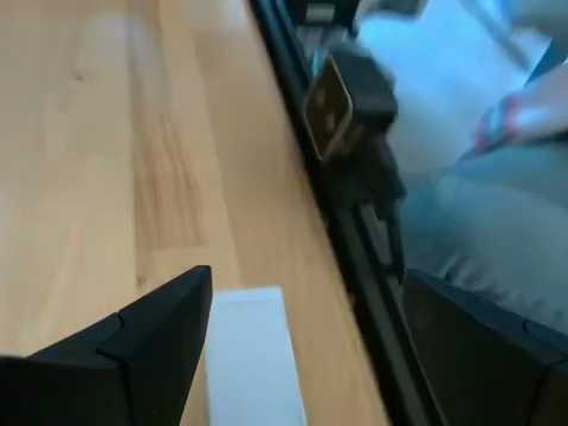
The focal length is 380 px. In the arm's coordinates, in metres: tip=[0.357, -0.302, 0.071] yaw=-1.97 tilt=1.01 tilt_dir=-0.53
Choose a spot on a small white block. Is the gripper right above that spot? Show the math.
Small white block: at (247, 354)
Going straight down, the gripper lands at: (269, 344)
Gap right in the picture ≈ -0.008 m
Gap up in the picture ≈ -0.003 m
Picture right, in the arm's axes = (cos(yaw), sin(yaw)) = (cos(-1.97), sin(-1.97)) = (-0.389, -0.921)
Picture up, in the arm's axes = (-sin(yaw), cos(yaw)) = (0.921, -0.389)
Move = gap right × picture right + gap up × picture up = -0.008 × (-0.389, -0.921) + (-0.003) × (0.921, -0.389) = (0.000, 0.009) m
Target = tip + move = (0.357, -0.302) + (0.000, 0.009) = (0.357, -0.293) m
Distance to move = √(0.000² + 0.009²) = 0.009 m
Lined up (within 0.02 m)? 0.009 < 0.02, so yes
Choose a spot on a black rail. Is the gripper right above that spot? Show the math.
Black rail: at (362, 237)
Going straight down, the gripper lands at: (269, 344)
Gap right in the picture ≈ 0.052 m
Gap up in the picture ≈ 0.063 m
Picture right, in the arm's axes = (cos(yaw), sin(yaw)) = (cos(-1.97), sin(-1.97)) = (-0.389, -0.921)
Picture up, in the arm's axes = (-sin(yaw), cos(yaw)) = (0.921, -0.389)
Move = gap right × picture right + gap up × picture up = 0.052 × (-0.389, -0.921) + 0.063 × (0.921, -0.389) = (0.038, -0.072) m
Target = tip + move = (0.357, -0.302) + (0.038, -0.072) = (0.395, -0.374) m
Distance to move = √(0.038² + (-0.072)²) = 0.081 m
Lined up (within 0.02 m)? 0.081 ≥ 0.02, so no
